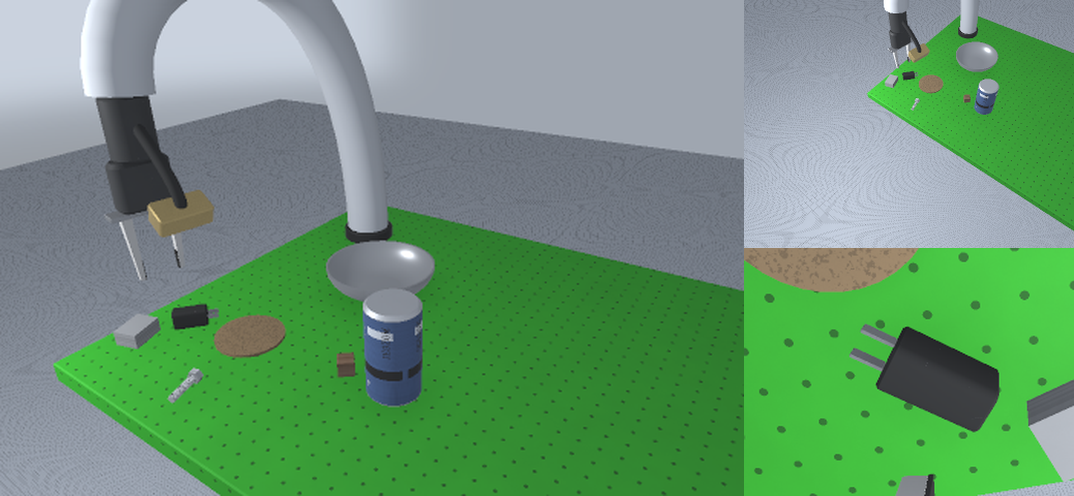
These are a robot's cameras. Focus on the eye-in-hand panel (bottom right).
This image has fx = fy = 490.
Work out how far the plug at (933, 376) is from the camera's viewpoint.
0.198 m.
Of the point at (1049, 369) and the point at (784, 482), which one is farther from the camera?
The point at (784, 482).
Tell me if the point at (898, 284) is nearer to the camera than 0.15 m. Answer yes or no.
No.
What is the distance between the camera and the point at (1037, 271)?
0.197 m.
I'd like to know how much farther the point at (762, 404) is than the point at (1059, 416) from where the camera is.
0.048 m.
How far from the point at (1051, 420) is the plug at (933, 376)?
0.055 m.
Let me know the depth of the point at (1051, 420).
0.206 m.
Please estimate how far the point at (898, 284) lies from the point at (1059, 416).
0.090 m.
